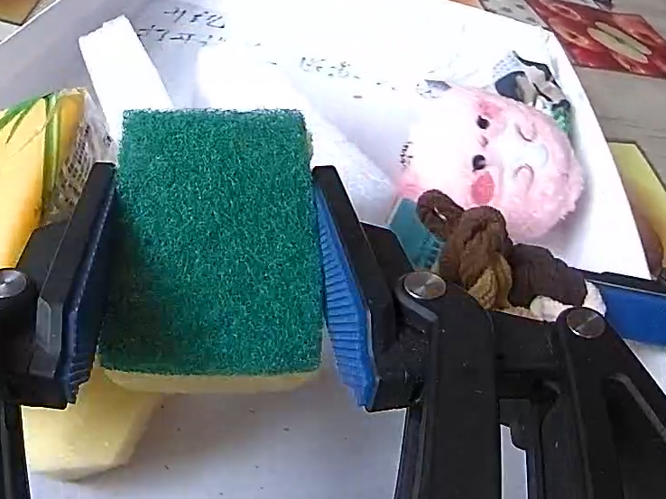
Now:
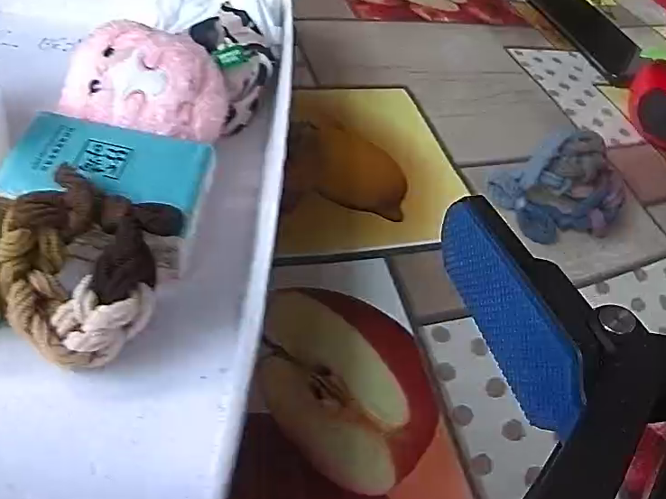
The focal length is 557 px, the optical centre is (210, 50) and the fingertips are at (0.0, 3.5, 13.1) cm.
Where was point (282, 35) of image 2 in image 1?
[566, 89]
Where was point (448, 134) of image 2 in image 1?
out of view
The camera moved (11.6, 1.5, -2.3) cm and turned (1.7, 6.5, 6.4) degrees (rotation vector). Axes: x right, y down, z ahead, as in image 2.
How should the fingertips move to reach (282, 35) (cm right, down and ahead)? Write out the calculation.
In image 1: (566, 89)
Lens distortion: too large to triangulate
Depth by eye ≈ 28.7 cm
Right of the camera = (x - centre x) * depth / focal length = (282 - 210) * 28.7 / 557 = 3.7 cm
Down from the camera = (y - centre y) * depth / focal length = (35 - 50) * 28.7 / 557 = -0.8 cm
From the fingertips = (right, down, depth) - fingertips = (3.7, -0.8, 28.7) - (0.0, 3.5, 13.1) = (3.7, -4.3, 15.6) cm
Is that point where the fingertips would close? no
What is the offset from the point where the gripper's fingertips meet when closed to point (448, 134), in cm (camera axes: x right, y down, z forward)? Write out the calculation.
In image 1: out of view, so can't triangulate
Depth by eye ≈ 27.1 cm
Right of the camera ≈ 12.4 cm
Down from the camera ≈ 4.4 cm
From the fingertips = (right, down, depth) - fingertips = (12.4, 4.4, 27.1) - (0.0, 3.5, 13.1) = (12.4, 0.9, 14.0) cm
Is that point where the fingertips would close? no
